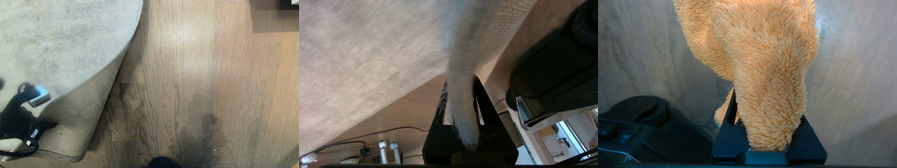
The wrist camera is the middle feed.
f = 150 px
(1) Depth estimate for the point at (365, 54), please.
a: 46.0cm b: 29.5cm
Solution: b
(2) Depth estimate for the point at (317, 158), please.
a: 38.7cm b: 171.5cm c: 81.5cm
Solution: c
(3) Depth estimate for the point at (395, 23), please.
a: 25.8cm b: 17.2cm c: 58.0cm d: 38.6cm
Solution: a
(4) Depth estimate for the point at (548, 83), please.
a: 70.8cm b: 41.1cm c: 121.9cm d: 209.8cm
Solution: b
(5) Depth estimate for the point at (359, 33), please.
a: 96.0cm b: 187.7cm c: 25.1cm d: 49.1cm
Solution: c
(6) Depth estimate for the point at (322, 60), please.
a: 47.5cm b: 27.6cm c: 140.6cm d: 81.7cm
Solution: b
(7) Find the distance between the point at (584, 23) and the camera.
a: 38.3cm b: 21.0cm
Solution: a
(8) How far apart, point to point, are the point at (317, 158) and the point at (548, 83)?
a: 114.7cm b: 80.1cm
Solution: a
